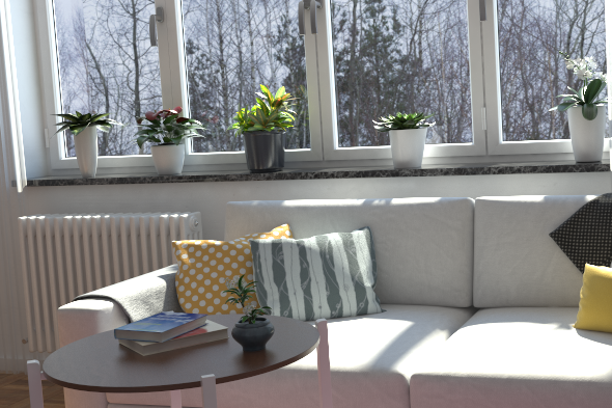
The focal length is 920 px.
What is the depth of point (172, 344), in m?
2.173
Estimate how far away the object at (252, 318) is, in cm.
206.8
